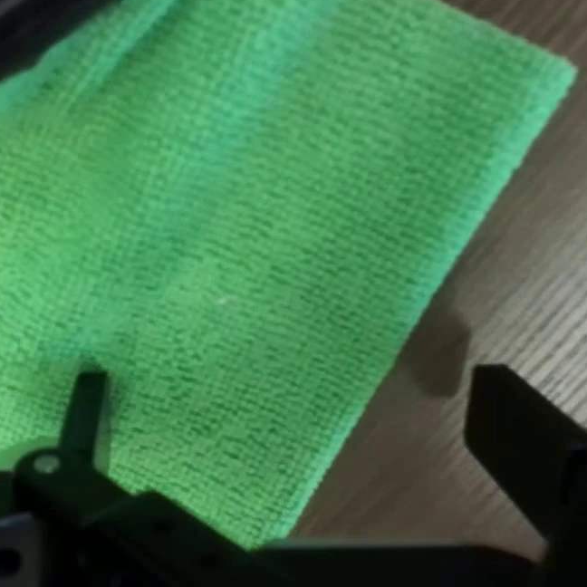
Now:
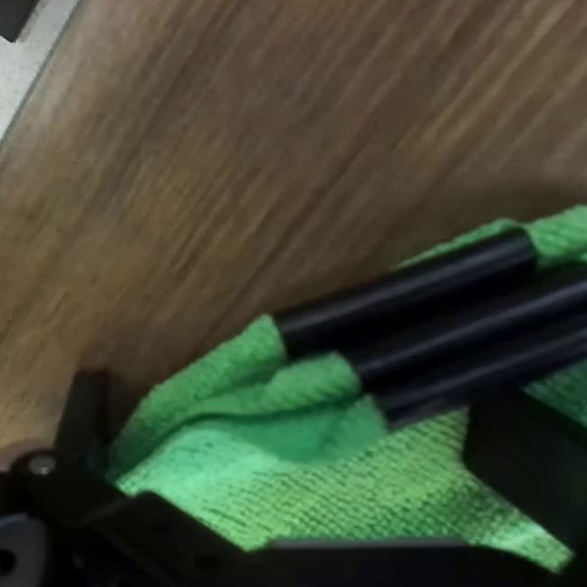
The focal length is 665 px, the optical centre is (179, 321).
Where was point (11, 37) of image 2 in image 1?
out of view
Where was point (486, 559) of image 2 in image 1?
on the gripper
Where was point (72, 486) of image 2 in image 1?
on the gripper
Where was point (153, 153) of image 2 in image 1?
out of view
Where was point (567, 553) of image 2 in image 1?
on the gripper
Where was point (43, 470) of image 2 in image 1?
on the gripper
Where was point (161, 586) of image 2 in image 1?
on the gripper
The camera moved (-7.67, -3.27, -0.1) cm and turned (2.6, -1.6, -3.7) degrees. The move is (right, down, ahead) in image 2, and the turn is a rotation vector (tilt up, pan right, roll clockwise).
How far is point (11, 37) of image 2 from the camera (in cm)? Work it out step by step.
Match in image 1: out of view, so can't triangulate
Estimated depth ≈ 75.1 cm
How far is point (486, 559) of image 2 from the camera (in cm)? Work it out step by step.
Match in image 1: it moves with the camera, so can't triangulate
Estimated depth ≈ 9.4 cm
